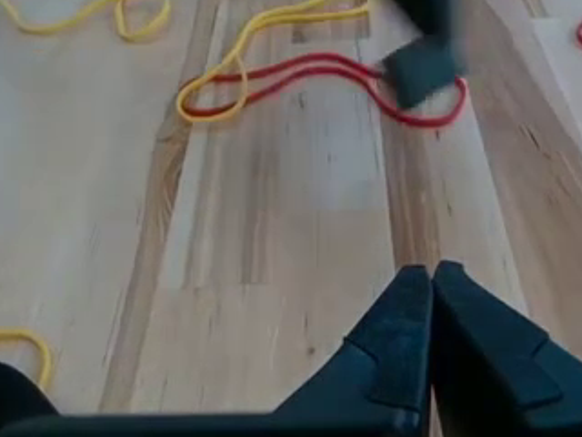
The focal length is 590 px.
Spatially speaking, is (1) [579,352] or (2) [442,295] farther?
(1) [579,352]

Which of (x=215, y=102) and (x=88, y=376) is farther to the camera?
(x=215, y=102)

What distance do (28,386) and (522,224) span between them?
6.94 inches

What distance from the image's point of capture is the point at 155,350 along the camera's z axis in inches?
8.24

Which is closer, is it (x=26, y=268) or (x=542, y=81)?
(x=26, y=268)

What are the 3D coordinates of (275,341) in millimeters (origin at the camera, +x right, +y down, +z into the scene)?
(-4, 41, 204)

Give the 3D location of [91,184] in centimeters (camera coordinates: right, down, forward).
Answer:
(-8.4, -1.5, 26.7)

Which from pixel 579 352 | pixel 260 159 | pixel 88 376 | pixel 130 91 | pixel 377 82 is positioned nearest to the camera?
pixel 579 352

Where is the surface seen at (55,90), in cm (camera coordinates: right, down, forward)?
(-11.9, -6.6, 31.9)

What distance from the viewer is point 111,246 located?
24.3 cm

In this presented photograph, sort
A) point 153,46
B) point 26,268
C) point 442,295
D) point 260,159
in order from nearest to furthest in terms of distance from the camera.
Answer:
point 442,295
point 26,268
point 260,159
point 153,46

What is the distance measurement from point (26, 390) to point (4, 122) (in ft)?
0.523

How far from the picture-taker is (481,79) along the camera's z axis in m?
0.278

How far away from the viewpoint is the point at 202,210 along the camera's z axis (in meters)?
0.248

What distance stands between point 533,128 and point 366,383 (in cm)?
22.0

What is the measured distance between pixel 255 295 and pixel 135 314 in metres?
0.043

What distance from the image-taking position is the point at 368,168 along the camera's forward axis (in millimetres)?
249

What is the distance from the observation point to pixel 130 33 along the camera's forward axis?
34.6cm

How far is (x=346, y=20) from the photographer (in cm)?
32.6

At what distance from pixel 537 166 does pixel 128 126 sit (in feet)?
0.618

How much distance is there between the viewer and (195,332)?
212 millimetres

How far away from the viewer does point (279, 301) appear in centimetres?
21.4

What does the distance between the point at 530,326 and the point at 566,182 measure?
175 millimetres
